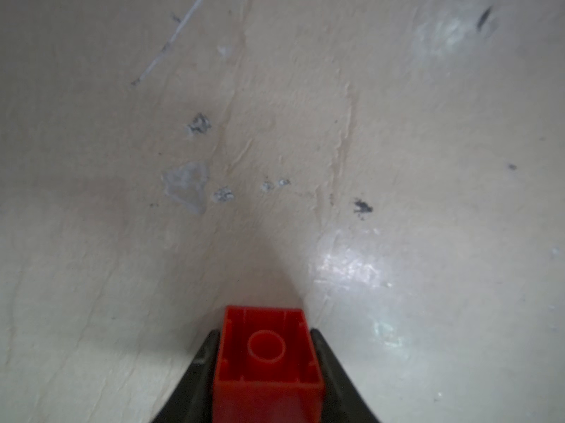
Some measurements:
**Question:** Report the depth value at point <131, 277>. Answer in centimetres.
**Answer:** 8.7

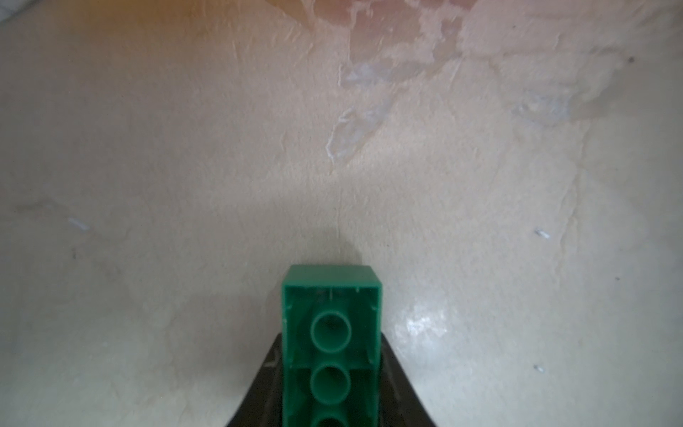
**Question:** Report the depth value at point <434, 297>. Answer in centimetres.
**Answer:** 9.8

